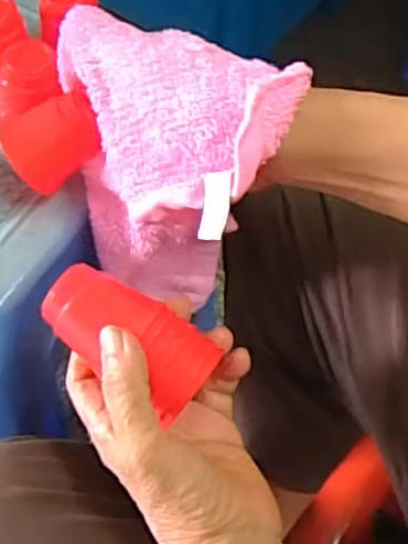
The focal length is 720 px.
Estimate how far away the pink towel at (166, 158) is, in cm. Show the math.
Edge pixels: (191, 34), (124, 283)
Physical size ≈ 14.5 cm
Size in pixels = sqrt((191 - 124)^2 + (283 - 34)^2) = 258 px
Distance from the camera = focal length * physical size / size in pixels = 720 * 14.5 / 258 = 40.5 cm
